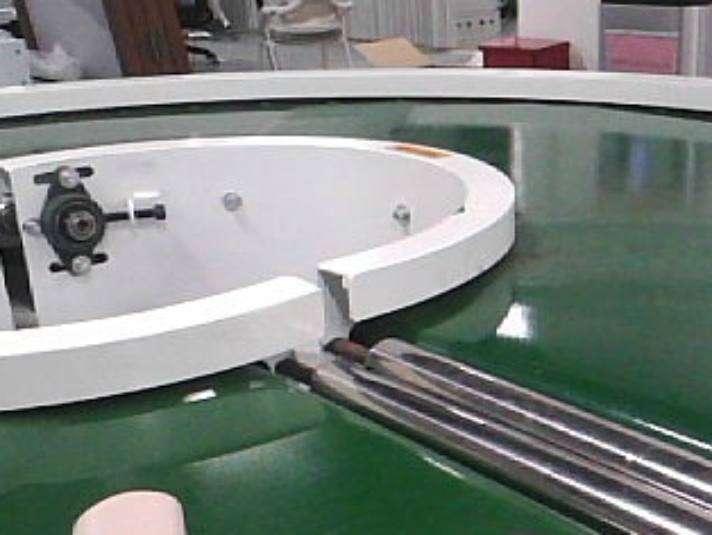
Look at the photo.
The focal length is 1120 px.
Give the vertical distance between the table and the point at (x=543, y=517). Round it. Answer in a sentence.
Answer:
It's 0 inches up.
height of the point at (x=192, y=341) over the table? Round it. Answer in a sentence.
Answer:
It's 1 inch up.
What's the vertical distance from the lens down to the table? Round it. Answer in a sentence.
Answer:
It's 10 inches up.
